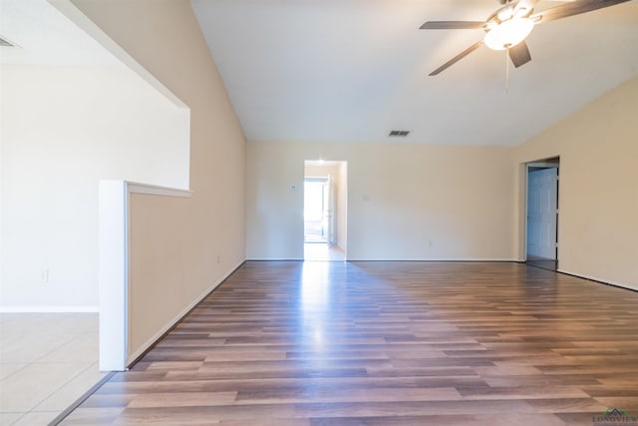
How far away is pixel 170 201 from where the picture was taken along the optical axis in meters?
2.33

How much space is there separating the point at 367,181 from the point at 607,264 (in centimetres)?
390

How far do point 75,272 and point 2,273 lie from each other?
0.65 m

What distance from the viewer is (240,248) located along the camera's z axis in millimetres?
5121

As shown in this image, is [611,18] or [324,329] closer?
[324,329]

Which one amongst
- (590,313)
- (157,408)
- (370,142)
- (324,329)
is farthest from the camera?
(370,142)

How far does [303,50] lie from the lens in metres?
3.27

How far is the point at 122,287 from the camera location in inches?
68.4

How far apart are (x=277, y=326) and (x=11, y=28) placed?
322cm

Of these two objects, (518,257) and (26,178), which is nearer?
(26,178)

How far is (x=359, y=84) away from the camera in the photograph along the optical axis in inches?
151

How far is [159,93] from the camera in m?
2.54

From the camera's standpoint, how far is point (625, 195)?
12.4 ft

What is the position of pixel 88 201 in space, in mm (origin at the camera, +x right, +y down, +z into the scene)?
(-2351, -122, 2756)

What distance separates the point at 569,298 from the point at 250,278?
13.7 ft

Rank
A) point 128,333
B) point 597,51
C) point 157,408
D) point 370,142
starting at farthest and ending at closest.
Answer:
point 370,142, point 597,51, point 128,333, point 157,408

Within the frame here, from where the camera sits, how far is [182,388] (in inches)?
62.1

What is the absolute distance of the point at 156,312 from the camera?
211 cm

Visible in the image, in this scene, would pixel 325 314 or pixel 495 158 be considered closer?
pixel 325 314

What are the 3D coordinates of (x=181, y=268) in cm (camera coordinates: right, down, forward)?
(-130, 53, 256)

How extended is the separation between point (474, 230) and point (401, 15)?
14.8ft

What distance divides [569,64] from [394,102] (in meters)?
2.22

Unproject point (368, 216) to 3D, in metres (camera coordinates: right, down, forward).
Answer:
(1.03, 0.08, 5.64)
